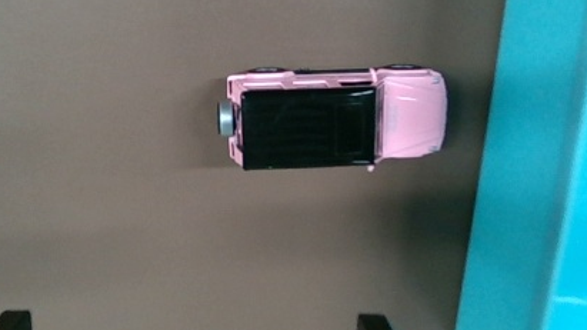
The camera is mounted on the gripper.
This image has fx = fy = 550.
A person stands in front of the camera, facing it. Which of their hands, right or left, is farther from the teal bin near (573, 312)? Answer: right
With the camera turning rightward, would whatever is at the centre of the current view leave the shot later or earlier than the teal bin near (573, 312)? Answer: earlier
